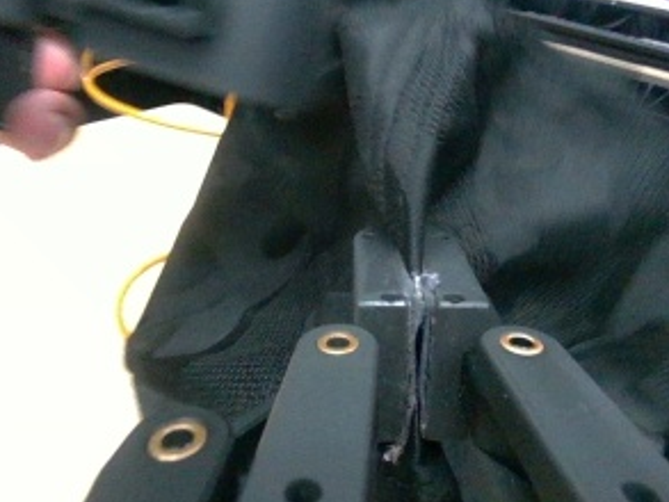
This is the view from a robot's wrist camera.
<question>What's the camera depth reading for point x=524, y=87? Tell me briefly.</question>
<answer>Approximately 140 millimeters.</answer>
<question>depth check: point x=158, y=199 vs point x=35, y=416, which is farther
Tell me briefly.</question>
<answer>Point x=158, y=199, it's more distant.</answer>
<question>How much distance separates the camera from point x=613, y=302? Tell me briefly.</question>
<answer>Point x=613, y=302 sits about 125 millimeters away.</answer>
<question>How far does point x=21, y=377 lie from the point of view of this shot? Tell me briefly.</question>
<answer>Close to 321 millimeters.</answer>
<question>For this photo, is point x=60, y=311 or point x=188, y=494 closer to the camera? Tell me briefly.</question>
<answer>The nearer one is point x=188, y=494.</answer>
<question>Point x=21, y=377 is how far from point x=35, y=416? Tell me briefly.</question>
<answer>They're about 35 millimeters apart.</answer>
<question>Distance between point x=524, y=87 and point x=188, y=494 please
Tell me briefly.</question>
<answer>134 millimeters or so.</answer>
